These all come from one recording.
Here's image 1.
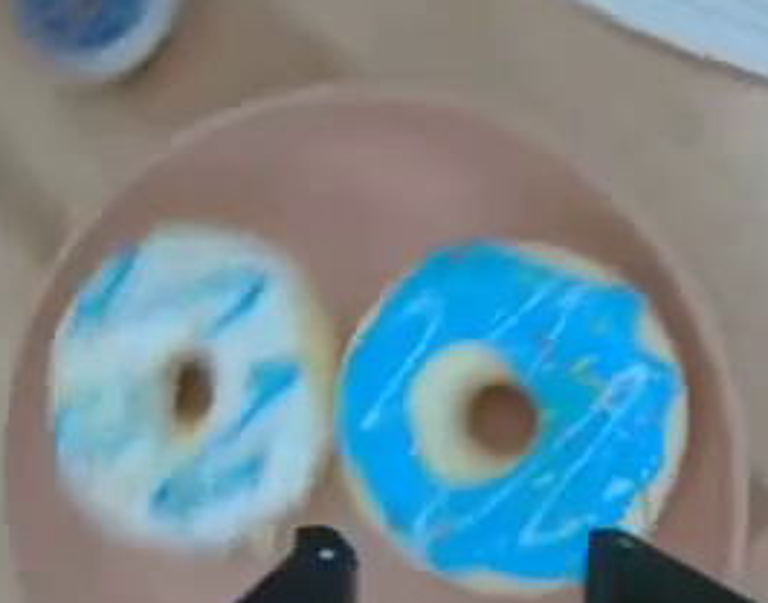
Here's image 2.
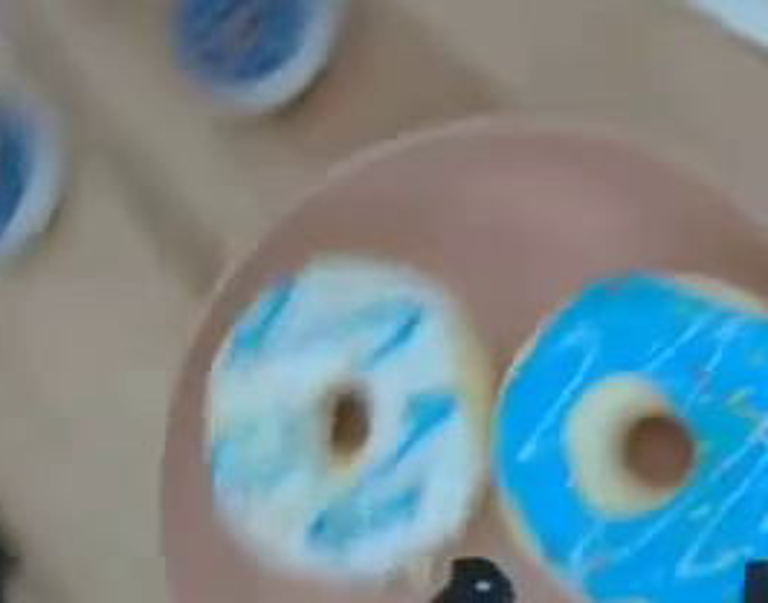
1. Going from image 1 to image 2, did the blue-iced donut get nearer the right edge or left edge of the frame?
Right edge
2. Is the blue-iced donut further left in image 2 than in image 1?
No
